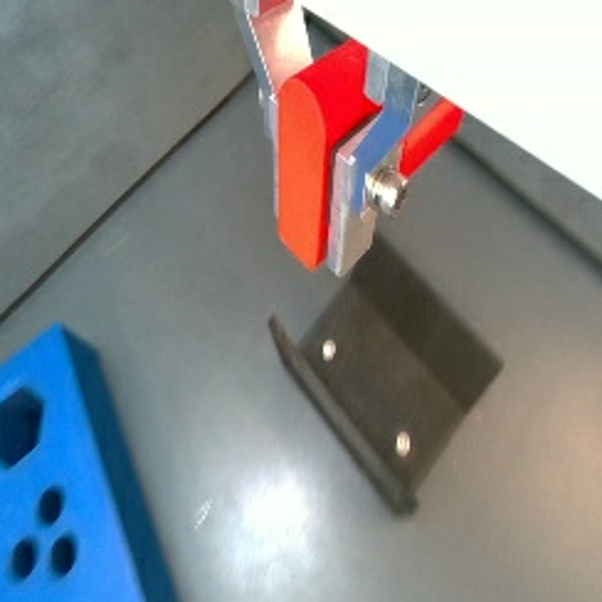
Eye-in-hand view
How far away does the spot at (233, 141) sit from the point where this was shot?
15.5 in.
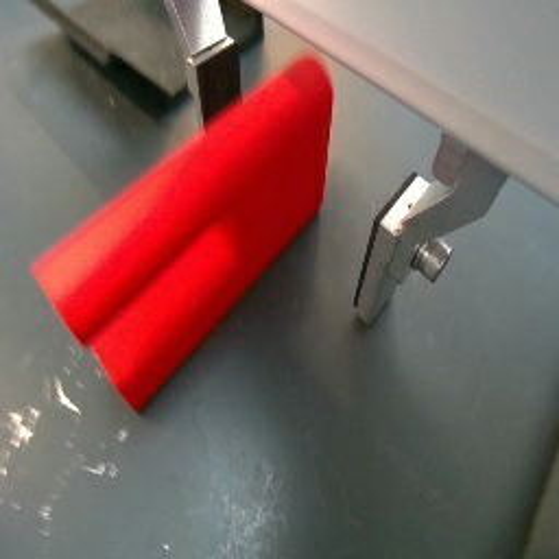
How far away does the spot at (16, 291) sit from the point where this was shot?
5.6 in.
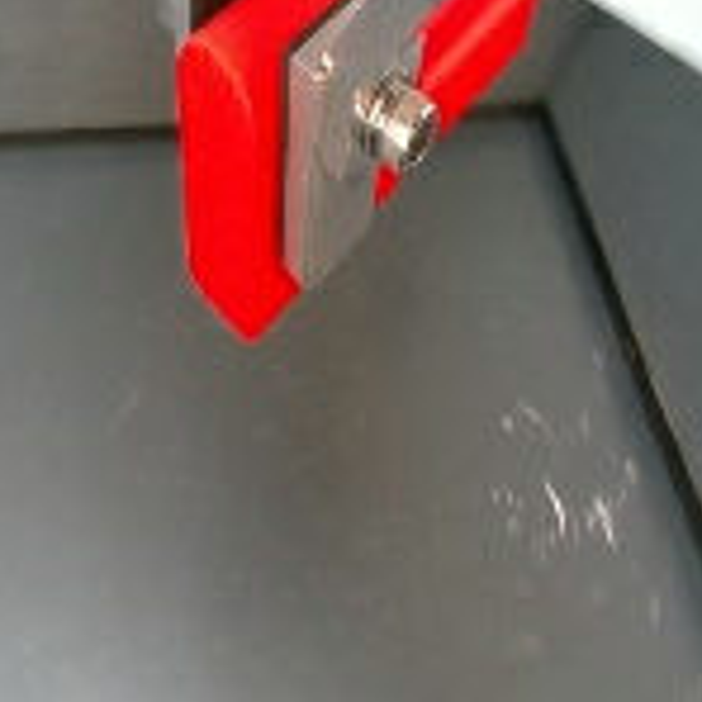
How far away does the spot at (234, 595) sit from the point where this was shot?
8.6 in.
